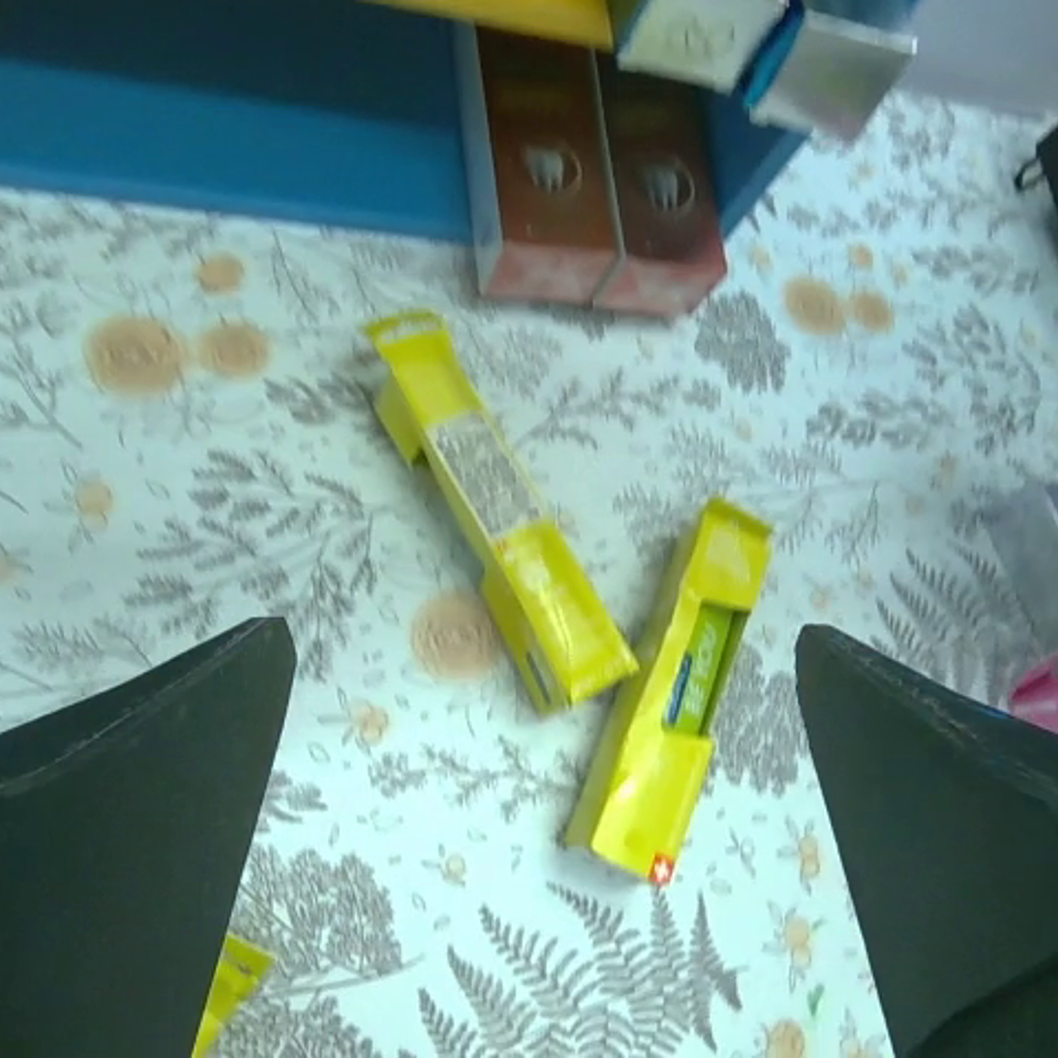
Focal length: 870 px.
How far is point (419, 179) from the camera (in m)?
0.426
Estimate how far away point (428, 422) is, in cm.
35.4
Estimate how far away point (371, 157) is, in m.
0.421
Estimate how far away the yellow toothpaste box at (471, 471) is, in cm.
36.2
